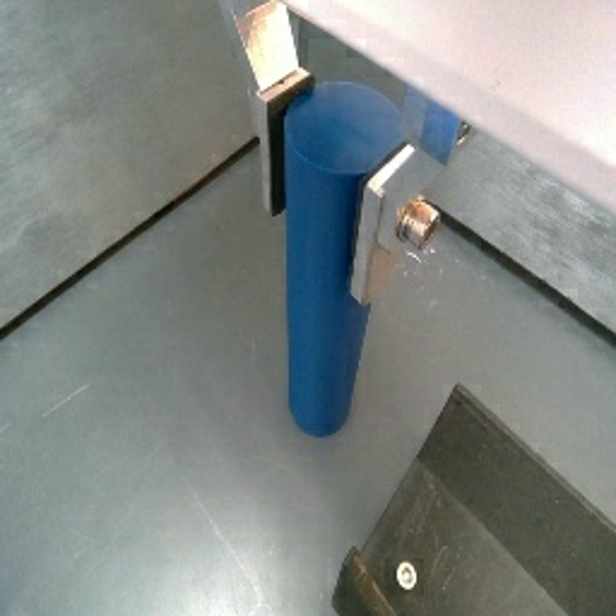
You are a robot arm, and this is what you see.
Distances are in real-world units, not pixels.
Question: Next, the distance between pixel (480, 576) and pixel (434, 455).
Answer: approx. 0.049 metres

Question: From where the camera sits, does pixel (501, 364) lie nearer than pixel (434, 455)? (Y/N)
Answer: N

Question: In the actual world, pixel (126, 318) is how far from pixel (200, 256)?
Answer: approx. 0.067 metres

Question: Check which of pixel (126, 318) and pixel (480, 576) is farther from the camera.
Answer: pixel (126, 318)

Question: what depth is pixel (140, 80) at
Answer: approx. 0.307 metres

Question: Quick one: depth of pixel (42, 87)?
Answer: approx. 0.271 metres

Question: depth from camera for pixel (200, 256)
Answer: approx. 0.304 metres

Question: how far is it pixel (42, 87) to pixel (501, 364)
Answer: approx. 0.358 metres

